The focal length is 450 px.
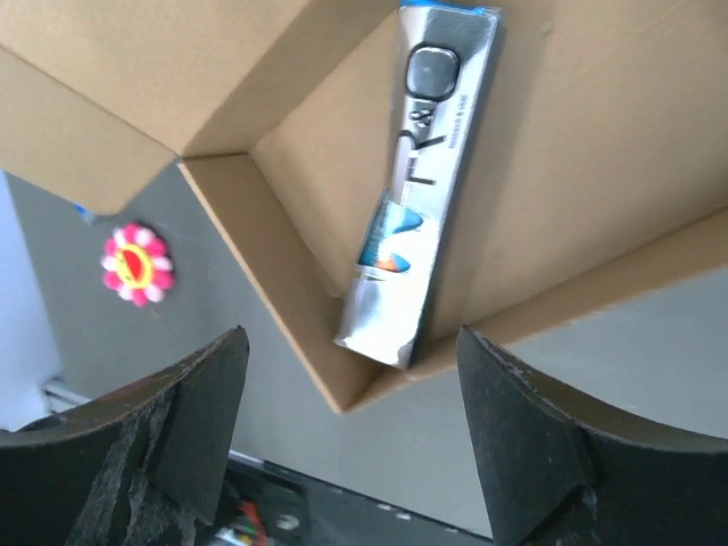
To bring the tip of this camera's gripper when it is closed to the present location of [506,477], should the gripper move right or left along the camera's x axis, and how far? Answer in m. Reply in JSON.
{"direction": "right", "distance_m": 0.036}

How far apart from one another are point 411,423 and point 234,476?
20.8 cm

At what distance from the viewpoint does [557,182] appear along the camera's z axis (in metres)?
0.231

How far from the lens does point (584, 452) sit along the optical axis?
0.219 ft

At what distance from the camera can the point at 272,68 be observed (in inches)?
9.09

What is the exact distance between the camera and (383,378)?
0.939 feet

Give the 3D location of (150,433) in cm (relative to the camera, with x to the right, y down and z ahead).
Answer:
(-3.8, 2.8, 7.8)

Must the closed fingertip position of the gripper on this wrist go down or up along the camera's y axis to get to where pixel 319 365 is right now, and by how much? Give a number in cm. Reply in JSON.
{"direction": "down", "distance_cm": 3.3}

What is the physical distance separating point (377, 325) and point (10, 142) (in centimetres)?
21.9

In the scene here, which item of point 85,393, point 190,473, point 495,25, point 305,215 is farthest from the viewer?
point 85,393

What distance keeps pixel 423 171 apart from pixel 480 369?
11.6 cm

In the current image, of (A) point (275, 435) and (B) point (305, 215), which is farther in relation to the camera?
(A) point (275, 435)

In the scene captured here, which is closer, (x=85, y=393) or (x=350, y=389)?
(x=350, y=389)

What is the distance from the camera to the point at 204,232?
35.9 centimetres

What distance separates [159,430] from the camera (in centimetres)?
8.1

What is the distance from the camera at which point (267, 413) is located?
0.391 meters

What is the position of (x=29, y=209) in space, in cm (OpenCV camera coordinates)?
(-35.5, -7.1, 46.6)

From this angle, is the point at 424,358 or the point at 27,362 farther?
the point at 27,362

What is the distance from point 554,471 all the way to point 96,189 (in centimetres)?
27.7

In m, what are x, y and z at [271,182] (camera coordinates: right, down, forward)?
(-0.065, -0.067, 0.314)

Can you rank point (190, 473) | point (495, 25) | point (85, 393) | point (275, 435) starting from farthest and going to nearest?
point (85, 393) → point (275, 435) → point (495, 25) → point (190, 473)

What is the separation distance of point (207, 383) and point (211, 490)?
2.8 centimetres

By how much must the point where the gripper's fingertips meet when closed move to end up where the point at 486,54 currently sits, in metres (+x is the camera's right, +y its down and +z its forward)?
(0.056, -0.116, 0.041)

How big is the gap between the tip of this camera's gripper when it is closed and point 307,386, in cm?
22.4

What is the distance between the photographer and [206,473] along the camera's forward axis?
107 millimetres

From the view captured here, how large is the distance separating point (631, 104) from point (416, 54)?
0.104 meters

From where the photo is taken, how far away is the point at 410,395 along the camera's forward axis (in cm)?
31.5
